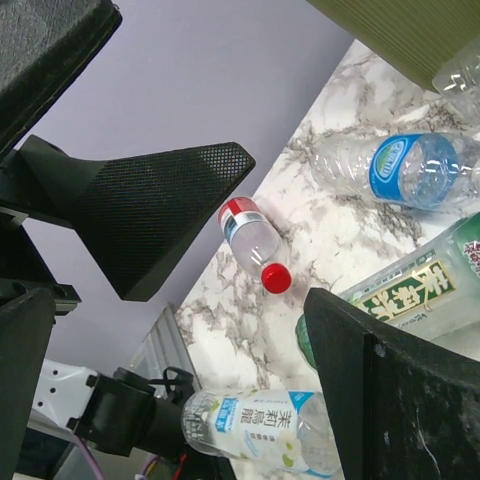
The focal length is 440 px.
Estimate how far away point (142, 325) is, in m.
0.812
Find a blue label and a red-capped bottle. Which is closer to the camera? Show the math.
Blue label: at (228, 404), depth ≈ 40.0 cm
Red-capped bottle: at (252, 237), depth ≈ 54.0 cm
Depths: 40.0 < 54.0
Closer: blue label
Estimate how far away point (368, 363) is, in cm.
9.8
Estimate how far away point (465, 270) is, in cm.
26.6
